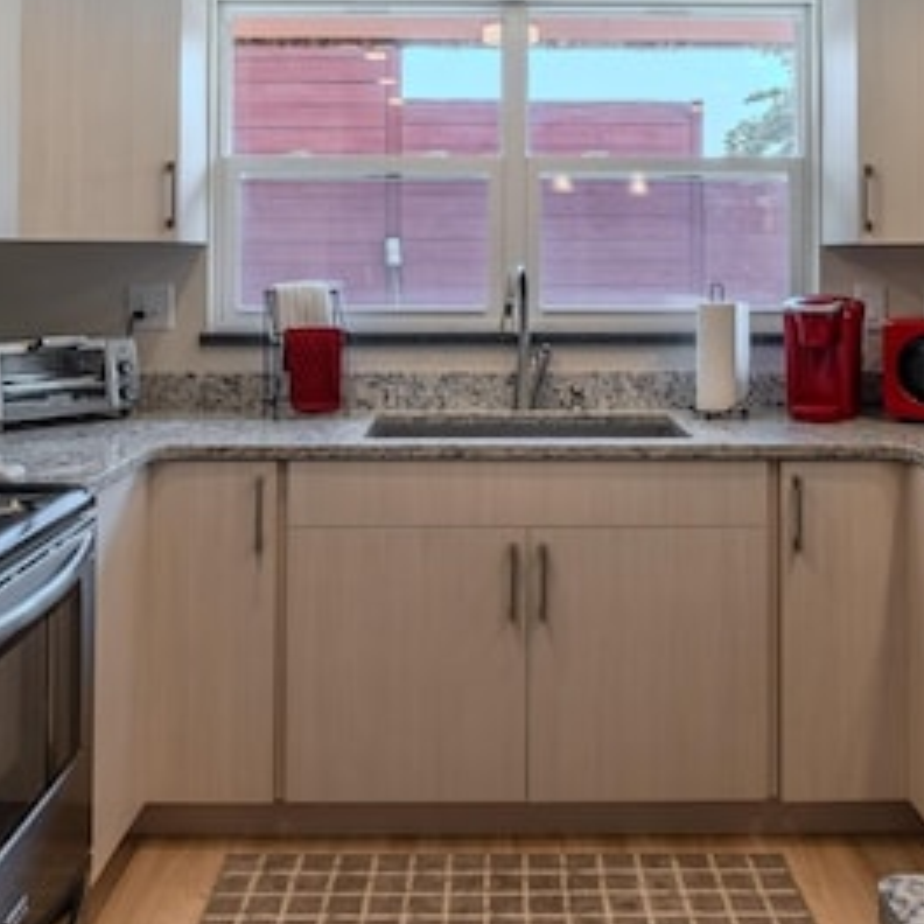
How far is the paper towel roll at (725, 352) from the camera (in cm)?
306.6
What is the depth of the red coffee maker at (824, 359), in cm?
297.4
